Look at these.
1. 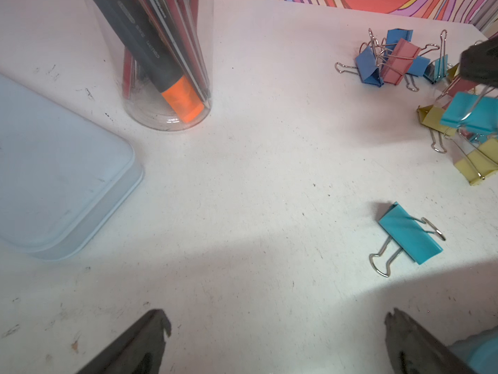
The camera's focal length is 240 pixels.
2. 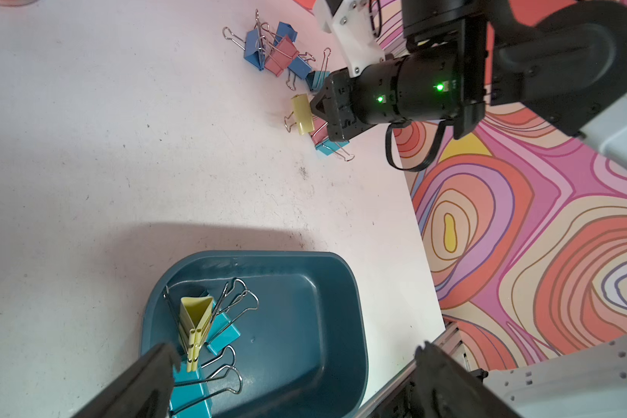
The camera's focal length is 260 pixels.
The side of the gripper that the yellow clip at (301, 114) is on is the right.
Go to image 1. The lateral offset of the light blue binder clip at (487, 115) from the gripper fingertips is 6.7 inches right.
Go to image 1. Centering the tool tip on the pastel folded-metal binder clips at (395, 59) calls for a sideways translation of 6.8 inches right.
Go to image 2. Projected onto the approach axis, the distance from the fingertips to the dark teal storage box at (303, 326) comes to 6.9 inches.
